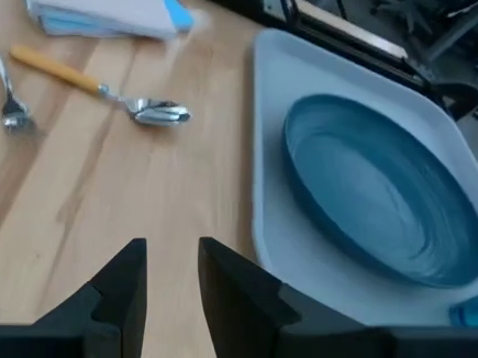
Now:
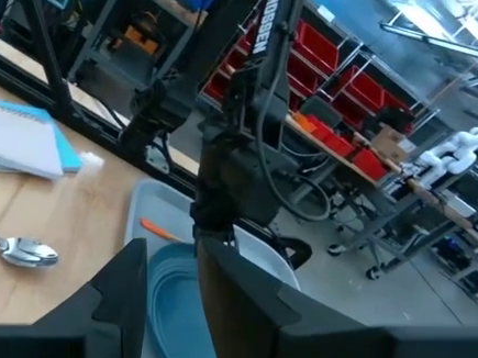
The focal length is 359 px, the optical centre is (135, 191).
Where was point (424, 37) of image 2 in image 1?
out of view
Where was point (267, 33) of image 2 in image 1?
out of view
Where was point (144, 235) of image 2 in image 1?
[272, 91]
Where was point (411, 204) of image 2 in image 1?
out of view
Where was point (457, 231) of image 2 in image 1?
out of view
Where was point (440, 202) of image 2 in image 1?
out of view
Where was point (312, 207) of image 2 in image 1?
[455, 60]
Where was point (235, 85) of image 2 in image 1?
out of view
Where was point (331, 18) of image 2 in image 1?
out of view
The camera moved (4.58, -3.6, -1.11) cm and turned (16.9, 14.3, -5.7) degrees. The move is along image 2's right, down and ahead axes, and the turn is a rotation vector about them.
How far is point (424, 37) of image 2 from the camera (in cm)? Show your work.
In image 1: out of view, so can't triangulate
Estimated depth: about 411.0 cm
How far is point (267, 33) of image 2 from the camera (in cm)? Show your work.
In image 1: out of view, so can't triangulate
Estimated depth: about 42.1 cm
